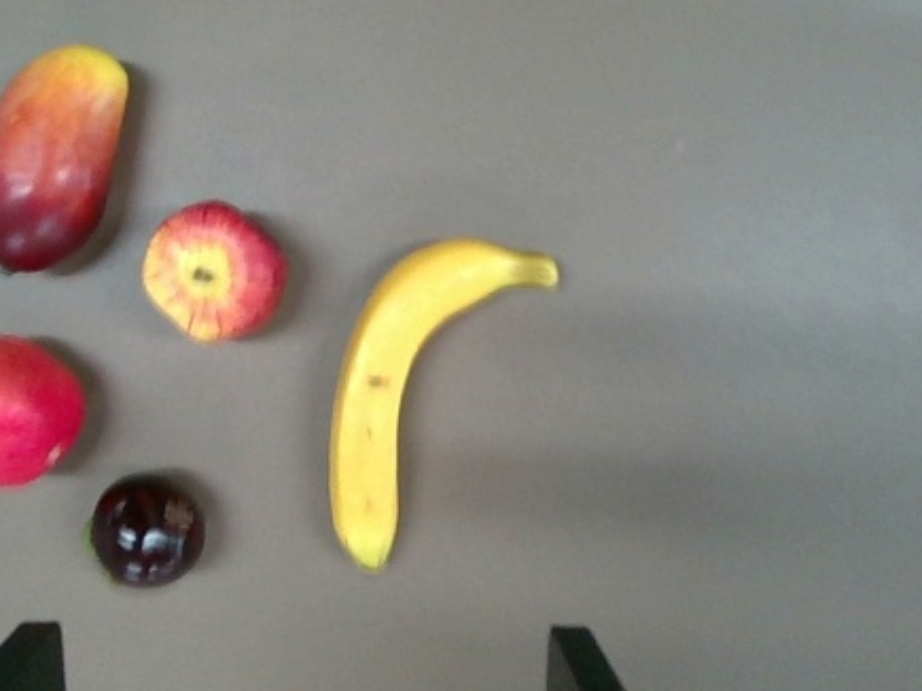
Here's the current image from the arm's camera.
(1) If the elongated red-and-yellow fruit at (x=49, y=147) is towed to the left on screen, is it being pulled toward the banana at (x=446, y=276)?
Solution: no
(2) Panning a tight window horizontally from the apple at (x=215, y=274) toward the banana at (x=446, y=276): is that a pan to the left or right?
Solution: right
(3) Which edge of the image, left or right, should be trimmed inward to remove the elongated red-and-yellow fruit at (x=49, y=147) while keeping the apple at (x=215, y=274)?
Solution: left
